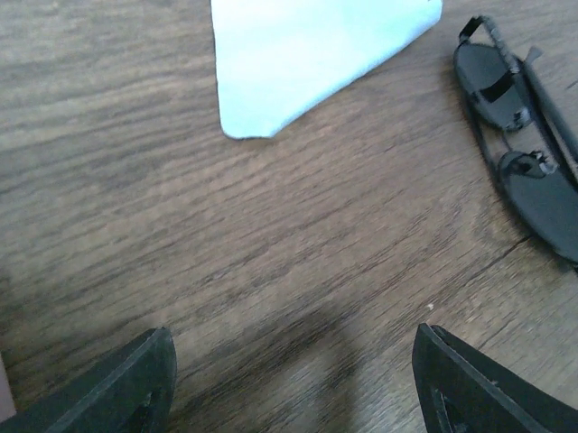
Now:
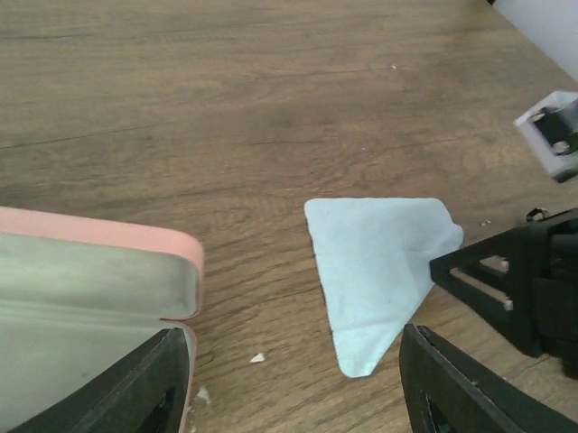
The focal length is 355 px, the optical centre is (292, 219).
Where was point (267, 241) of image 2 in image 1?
out of view
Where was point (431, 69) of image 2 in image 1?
out of view
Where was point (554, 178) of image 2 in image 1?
moved
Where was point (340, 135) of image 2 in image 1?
out of view
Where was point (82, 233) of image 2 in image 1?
out of view
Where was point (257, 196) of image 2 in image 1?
out of view
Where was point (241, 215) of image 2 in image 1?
out of view
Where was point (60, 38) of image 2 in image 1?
out of view
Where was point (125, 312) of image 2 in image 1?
out of view
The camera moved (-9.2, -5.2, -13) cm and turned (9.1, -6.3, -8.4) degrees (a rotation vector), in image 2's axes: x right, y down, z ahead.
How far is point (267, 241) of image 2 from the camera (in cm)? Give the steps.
Match in image 1: out of view, so can't triangulate
Estimated depth ≈ 26.5 cm
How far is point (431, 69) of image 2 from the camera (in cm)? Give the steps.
Match in image 1: out of view, so can't triangulate
Estimated depth ≈ 44.9 cm
